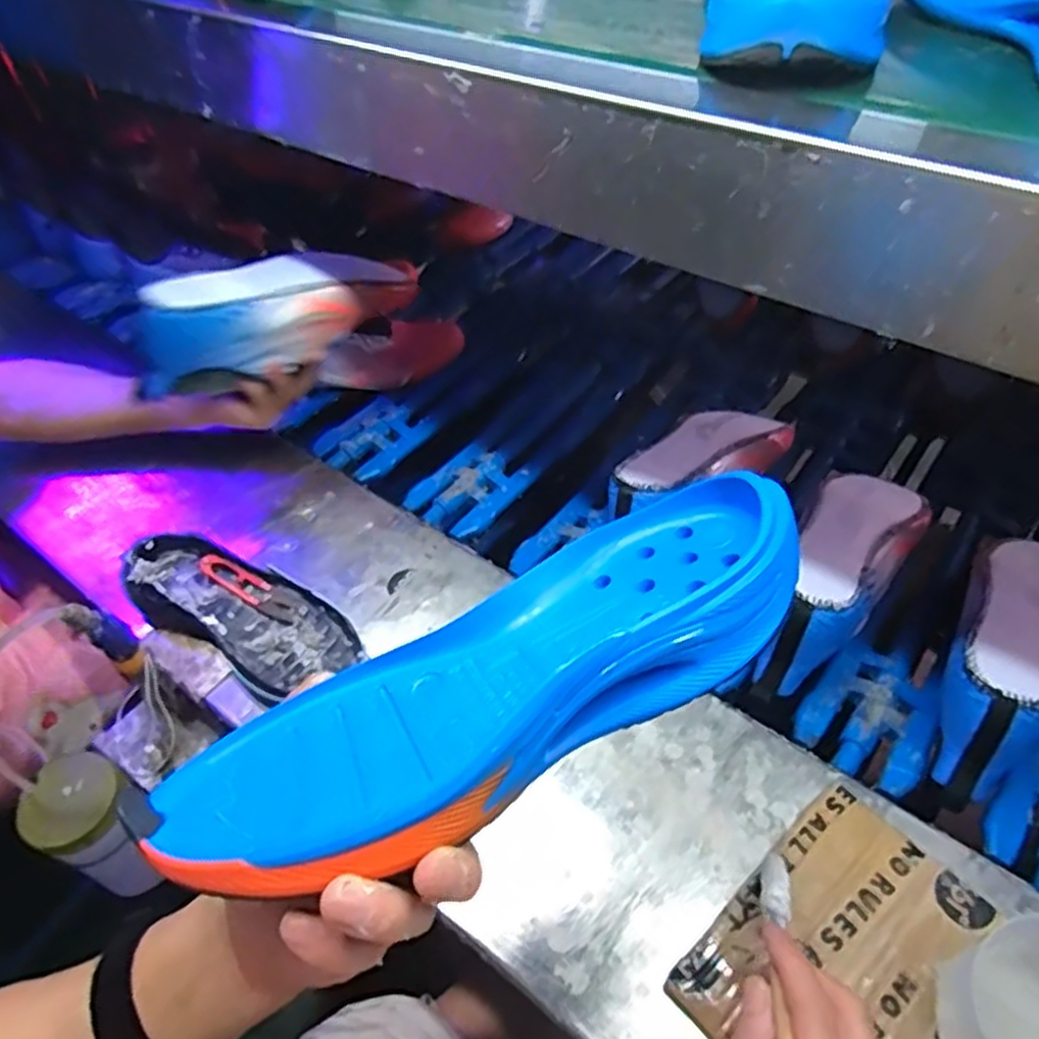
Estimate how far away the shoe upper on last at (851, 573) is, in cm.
61.8
